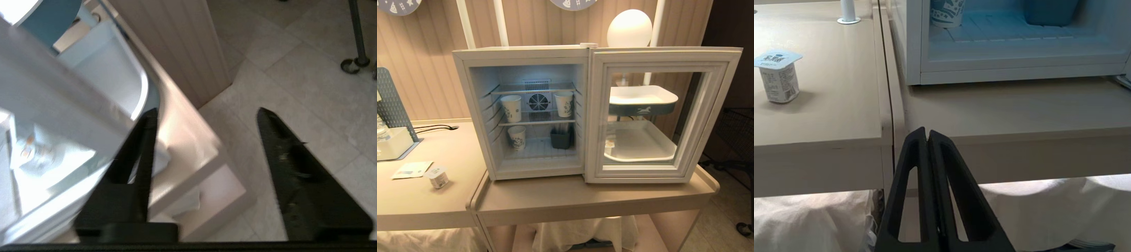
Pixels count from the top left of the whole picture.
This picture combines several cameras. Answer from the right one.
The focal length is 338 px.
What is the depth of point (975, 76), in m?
0.529
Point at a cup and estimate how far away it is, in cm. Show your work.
Position in the image: (777, 76)
Edge pixels: (768, 51), (796, 96)
Size in pixels = √((796 - 768)² + (96 - 51)²) = 53 px
Real size ≈ 7.9 cm
Depth = focal length × real size / size in pixels = 338 × 7.9 / 53 = 50.4 cm
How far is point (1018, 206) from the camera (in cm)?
72.9
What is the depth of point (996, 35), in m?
0.577
